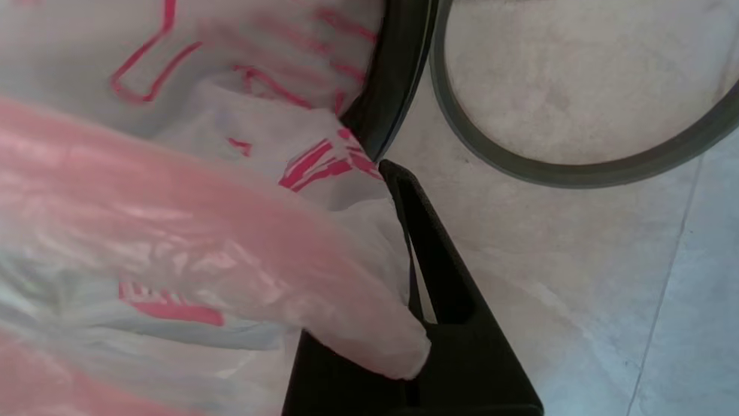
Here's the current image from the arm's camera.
What distance separates the spot at (x=586, y=135) from the spot at (x=578, y=77)? Measure in centimetres. Number only.
5.5
Which has the lower depth value, the spot at (x=713, y=316) or the spot at (x=586, y=135)?
spot at (x=586, y=135)
Okay, the spot at (x=574, y=407) versus the spot at (x=578, y=77): which one's closer to the camera?
spot at (x=578, y=77)
The spot at (x=543, y=119) or the spot at (x=619, y=262), farther from camera?
spot at (x=619, y=262)
What's the as-the-crow-flies distance from the spot at (x=447, y=153) to the spot at (x=713, y=316)? Measure in centimetres. Number only.
33.3
Say how far the spot at (x=619, y=262) is from the spot at (x=543, y=119). Measure in centimetres. Number only.
18.3
